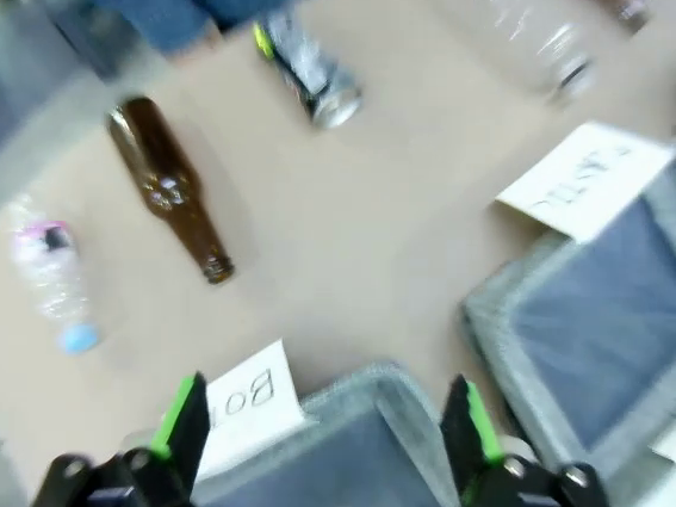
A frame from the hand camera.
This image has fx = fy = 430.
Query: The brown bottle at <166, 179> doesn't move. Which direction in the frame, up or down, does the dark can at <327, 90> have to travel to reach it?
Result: Down
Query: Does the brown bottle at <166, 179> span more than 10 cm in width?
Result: No
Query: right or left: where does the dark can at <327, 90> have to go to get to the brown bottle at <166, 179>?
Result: Left
